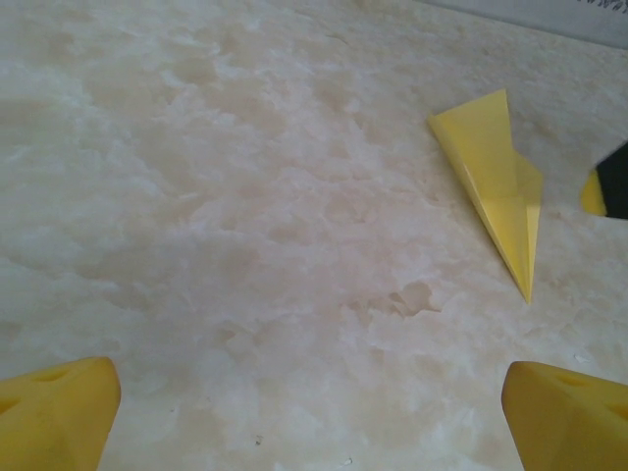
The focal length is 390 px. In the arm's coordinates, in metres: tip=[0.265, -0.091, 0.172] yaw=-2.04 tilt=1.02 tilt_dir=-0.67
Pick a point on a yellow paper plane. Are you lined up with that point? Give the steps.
Yellow paper plane: pixel (502, 183)
Going straight down, the gripper lands at: (224, 429)
Offset right in the image ≈ 0.225 m
Offset up in the image ≈ 0.207 m
Image right, in the arm's axes = (cos(yaw), sin(yaw)) = (cos(-2.04), sin(-2.04)) = (-0.452, -0.892)
Image up, in the arm's axes = (-sin(yaw), cos(yaw)) = (0.892, -0.452)
Move = offset right × image right + offset up × image up = 0.225 × (-0.452, -0.892) + 0.207 × (0.892, -0.452) = (0.083, -0.294) m
New position = tip + move = (0.265, -0.091) + (0.083, -0.294) = (0.348, -0.385) m
Length of the move = √(0.083² + (-0.294)²) = 0.305 m
Lined up (within 0.02 m)? 0.305 ≥ 0.02, so no
